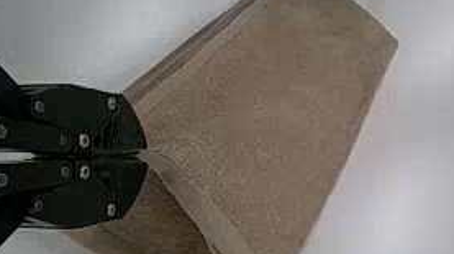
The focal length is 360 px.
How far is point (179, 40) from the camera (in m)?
0.33
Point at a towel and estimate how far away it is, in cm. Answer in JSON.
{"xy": [274, 99], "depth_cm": 33.1}
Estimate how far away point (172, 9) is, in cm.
34.0
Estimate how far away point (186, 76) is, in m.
0.30
